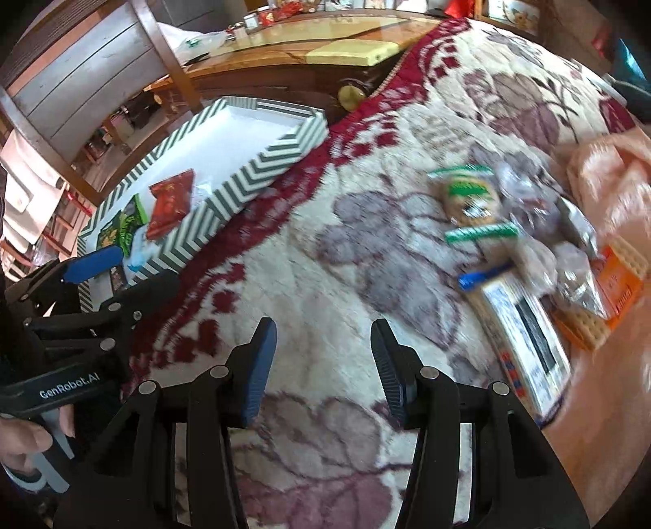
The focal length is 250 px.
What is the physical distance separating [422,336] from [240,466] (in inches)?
6.46

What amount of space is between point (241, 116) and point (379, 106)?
0.205 metres

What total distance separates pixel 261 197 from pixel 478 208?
0.200 meters

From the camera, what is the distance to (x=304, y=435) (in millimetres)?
141

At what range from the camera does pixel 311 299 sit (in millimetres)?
183

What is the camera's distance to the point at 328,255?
0.605 feet

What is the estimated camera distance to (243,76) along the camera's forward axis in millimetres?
597

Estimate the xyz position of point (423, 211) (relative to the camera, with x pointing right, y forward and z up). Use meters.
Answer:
(0.086, 0.199, 0.047)

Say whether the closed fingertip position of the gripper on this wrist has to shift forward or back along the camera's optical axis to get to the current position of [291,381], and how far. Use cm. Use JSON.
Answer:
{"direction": "forward", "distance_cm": 3.0}

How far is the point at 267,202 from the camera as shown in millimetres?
234

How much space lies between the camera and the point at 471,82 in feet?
0.847

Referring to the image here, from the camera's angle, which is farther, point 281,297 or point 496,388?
point 281,297

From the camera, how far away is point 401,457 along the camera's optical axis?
12.5 centimetres

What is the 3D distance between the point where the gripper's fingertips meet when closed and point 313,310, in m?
0.051

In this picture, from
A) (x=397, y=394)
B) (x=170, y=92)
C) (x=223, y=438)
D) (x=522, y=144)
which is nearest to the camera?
(x=223, y=438)

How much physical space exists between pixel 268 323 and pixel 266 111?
0.290 m

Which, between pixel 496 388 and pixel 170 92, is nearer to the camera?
pixel 496 388

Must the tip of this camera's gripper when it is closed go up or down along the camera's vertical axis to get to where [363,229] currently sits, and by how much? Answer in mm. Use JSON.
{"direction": "up", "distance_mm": 66}

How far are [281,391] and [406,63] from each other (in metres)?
0.501

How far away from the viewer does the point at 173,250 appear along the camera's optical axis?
7.25 inches

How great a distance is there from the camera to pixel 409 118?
26.9 centimetres

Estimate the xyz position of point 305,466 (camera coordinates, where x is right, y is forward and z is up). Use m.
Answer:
(-0.011, 0.130, -0.136)

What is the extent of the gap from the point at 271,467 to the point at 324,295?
0.135 m

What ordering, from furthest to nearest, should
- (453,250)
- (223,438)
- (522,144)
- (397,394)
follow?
(522,144) > (453,250) > (397,394) > (223,438)

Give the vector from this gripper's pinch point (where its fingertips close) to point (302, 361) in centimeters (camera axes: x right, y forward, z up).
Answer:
(-1.5, 3.5, -2.9)

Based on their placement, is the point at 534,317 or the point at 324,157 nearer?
the point at 534,317

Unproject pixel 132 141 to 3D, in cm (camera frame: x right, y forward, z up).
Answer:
(-171.8, 157.5, 112.7)
